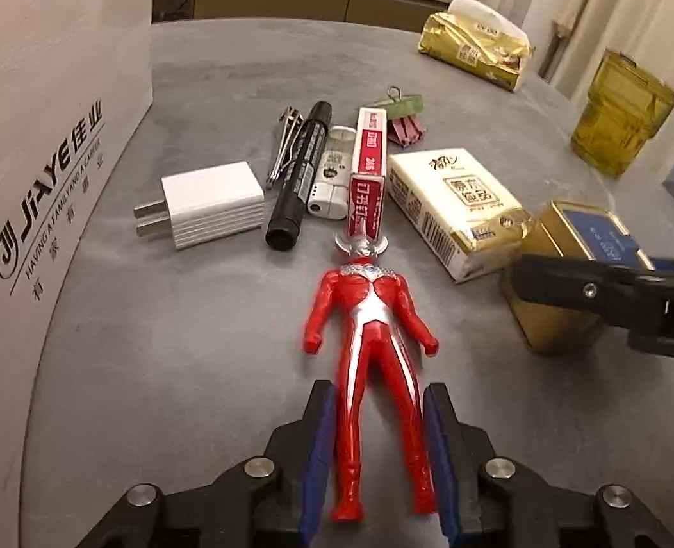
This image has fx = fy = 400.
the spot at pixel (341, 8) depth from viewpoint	1.229 meters
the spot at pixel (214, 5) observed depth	1.110 meters
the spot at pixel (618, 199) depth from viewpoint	0.283 meters
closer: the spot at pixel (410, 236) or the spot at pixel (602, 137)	The spot at pixel (410, 236)
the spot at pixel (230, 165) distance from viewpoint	0.178 meters
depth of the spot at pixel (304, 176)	0.194 meters
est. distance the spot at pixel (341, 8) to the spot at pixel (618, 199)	1.344 meters
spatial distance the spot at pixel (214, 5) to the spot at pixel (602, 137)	1.347 meters
